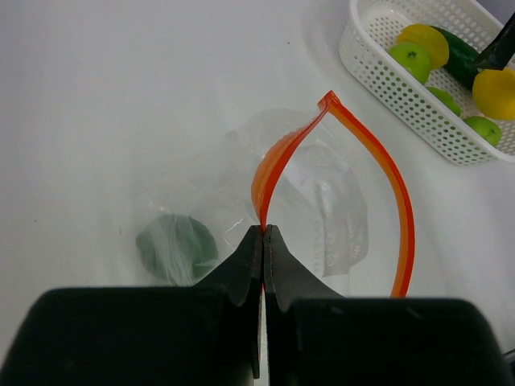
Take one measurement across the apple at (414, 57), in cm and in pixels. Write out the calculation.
True size: about 6.2 cm
Edges: (398, 43), (429, 71)
Size in the image = sqrt((429 - 398)^2 + (71 - 43)^2) = 42 px
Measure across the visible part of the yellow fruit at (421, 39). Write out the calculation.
True size: about 8.9 cm
Edges: (405, 27), (447, 59)
Size in the image = sqrt((447 - 405)^2 + (59 - 27)^2) = 53 px
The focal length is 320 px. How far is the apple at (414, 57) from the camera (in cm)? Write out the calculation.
Depth = focal length * true size / size in the image = 320 * 6.2 / 42 = 47.2 cm
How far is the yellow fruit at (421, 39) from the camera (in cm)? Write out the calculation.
Depth = focal length * true size / size in the image = 320 * 8.9 / 53 = 53.7 cm
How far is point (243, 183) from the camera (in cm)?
40.6
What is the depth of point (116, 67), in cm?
40.6
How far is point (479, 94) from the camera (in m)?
0.499
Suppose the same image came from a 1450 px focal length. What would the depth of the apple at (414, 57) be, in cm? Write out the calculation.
Depth = focal length * true size / size in the image = 1450 * 6.2 / 42 = 214.0 cm
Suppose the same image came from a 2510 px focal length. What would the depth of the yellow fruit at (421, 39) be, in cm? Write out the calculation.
Depth = focal length * true size / size in the image = 2510 * 8.9 / 53 = 421.5 cm
